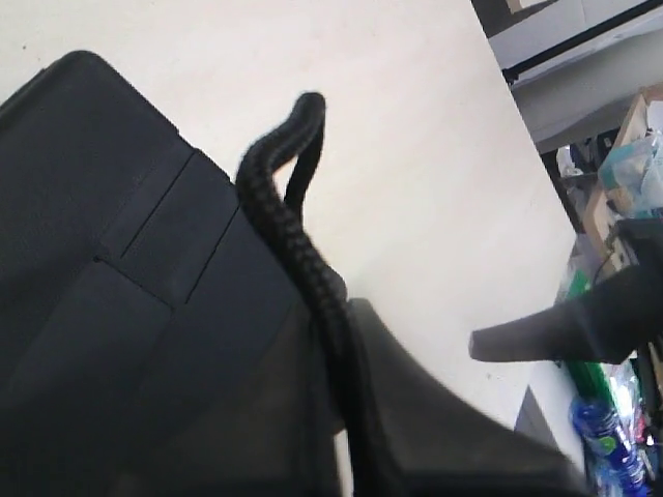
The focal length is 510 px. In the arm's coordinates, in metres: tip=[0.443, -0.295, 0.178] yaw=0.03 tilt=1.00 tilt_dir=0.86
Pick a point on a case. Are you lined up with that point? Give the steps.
Case: pixel (94, 260)
Where the gripper would land, going straight down: (84, 375)
Offset right in the image ≈ -0.003 m
Offset up in the image ≈ 0.049 m
Image right, in the arm's axes = (cos(yaw), sin(yaw)) = (cos(0.03), sin(0.03)) = (1.000, 0.030)
Image up, in the arm's axes = (-sin(yaw), cos(yaw)) = (-0.030, 1.000)
Move = offset right × image right + offset up × image up = -0.003 × (1.000, 0.030) + 0.049 × (-0.030, 1.000) = (-0.004, 0.049) m
Goal = tip + move = (0.443, -0.295) + (-0.004, 0.049) = (0.439, -0.246) m
Distance to move = √((-0.004)² + 0.049²) = 0.049 m
Lined up (within 0.02 m)? 0.049 ≥ 0.02, so no
